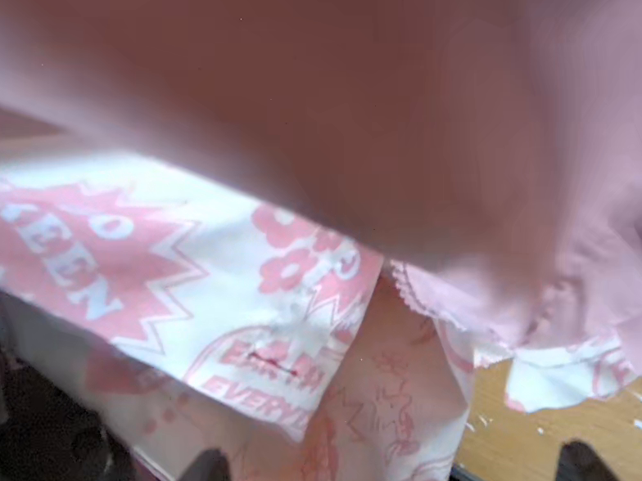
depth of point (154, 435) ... 0.160 metres.
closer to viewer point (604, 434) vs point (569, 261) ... Point (569, 261).
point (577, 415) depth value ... 0.223 metres.
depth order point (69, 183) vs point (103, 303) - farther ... Point (103, 303).
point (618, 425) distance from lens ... 0.203 metres.
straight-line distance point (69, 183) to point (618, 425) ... 0.198 metres.
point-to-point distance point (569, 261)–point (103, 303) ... 0.104 metres.
